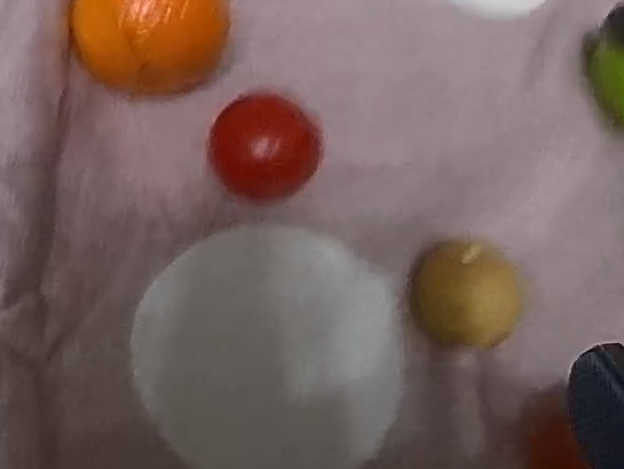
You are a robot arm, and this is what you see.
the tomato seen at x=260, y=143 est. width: 1.2 inches
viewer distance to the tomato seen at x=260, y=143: 7.0 inches
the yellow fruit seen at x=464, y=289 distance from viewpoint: 6.4 inches
